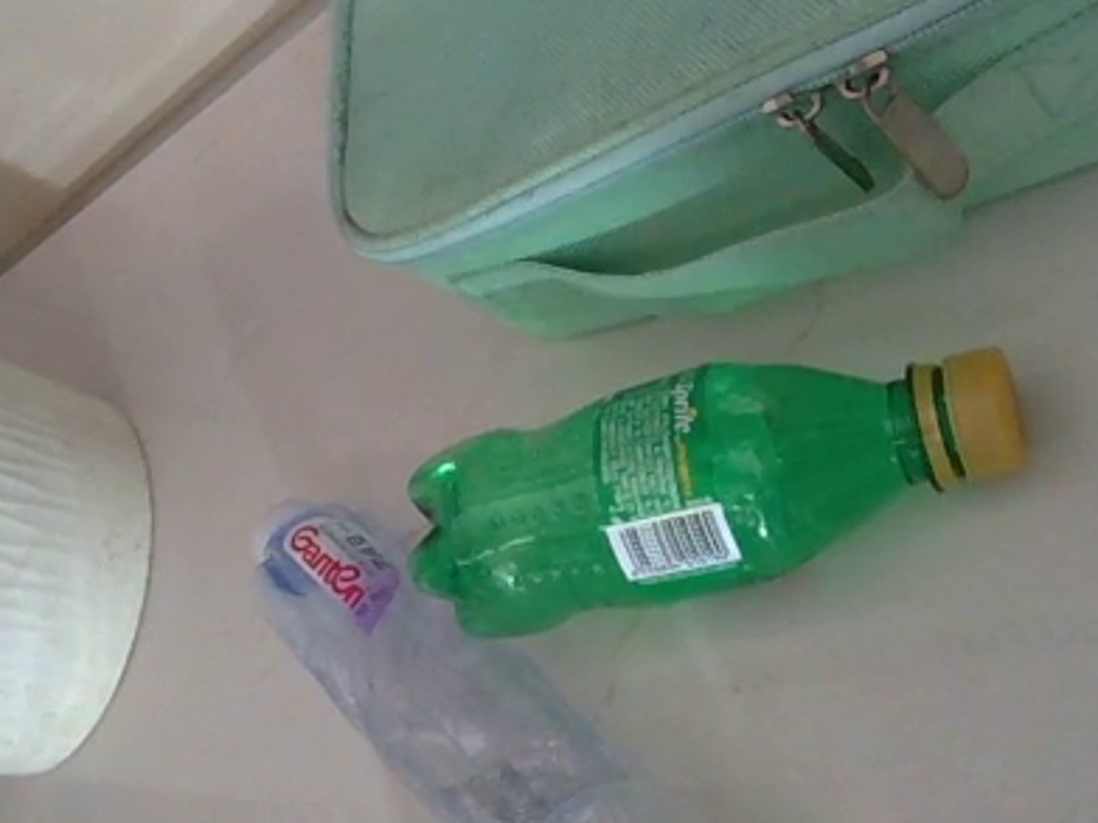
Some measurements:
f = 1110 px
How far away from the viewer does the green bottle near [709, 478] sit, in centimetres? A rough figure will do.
Around 27 centimetres.

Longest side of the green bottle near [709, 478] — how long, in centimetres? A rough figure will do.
That's around 16 centimetres.

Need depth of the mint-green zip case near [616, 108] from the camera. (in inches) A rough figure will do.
Around 11 inches.

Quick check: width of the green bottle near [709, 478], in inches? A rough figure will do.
About 2 inches, judging by the image.

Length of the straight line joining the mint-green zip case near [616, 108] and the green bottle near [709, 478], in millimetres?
Looks like 93 millimetres.

